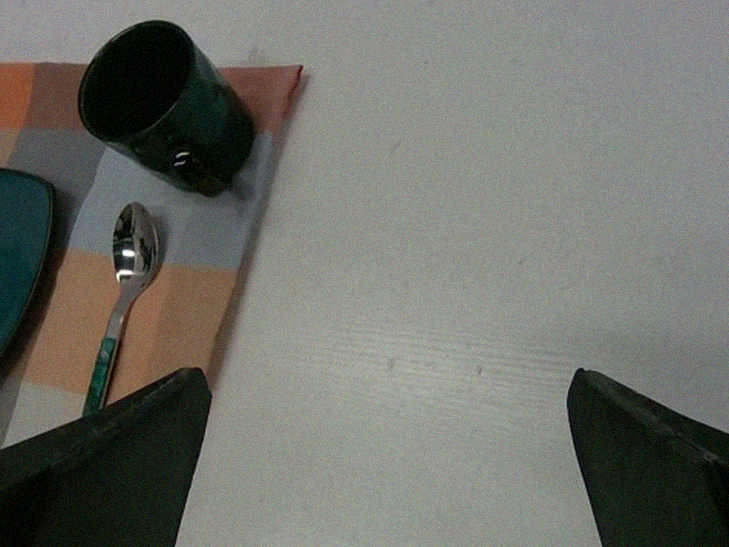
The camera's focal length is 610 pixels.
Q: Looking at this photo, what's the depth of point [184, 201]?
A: I'd say 44.8 cm.
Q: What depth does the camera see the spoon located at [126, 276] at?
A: Looks like 43.2 cm.
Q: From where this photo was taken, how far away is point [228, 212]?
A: 43.1 cm, roughly.
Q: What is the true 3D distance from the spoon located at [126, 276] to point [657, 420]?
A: Close to 39.8 cm.
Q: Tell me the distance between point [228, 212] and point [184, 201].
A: 4.1 cm or so.
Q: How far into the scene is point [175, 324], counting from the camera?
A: It's 41.5 cm away.
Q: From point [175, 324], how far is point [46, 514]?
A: Estimated: 34.4 cm.
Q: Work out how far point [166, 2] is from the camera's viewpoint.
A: About 53.1 cm from the camera.
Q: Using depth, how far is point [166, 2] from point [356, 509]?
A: 44.7 cm or so.
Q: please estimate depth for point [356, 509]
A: About 33.6 cm.
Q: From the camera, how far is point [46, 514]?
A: Somewhere near 8.1 cm.
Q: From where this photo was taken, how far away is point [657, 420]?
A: Maybe 10.1 cm.
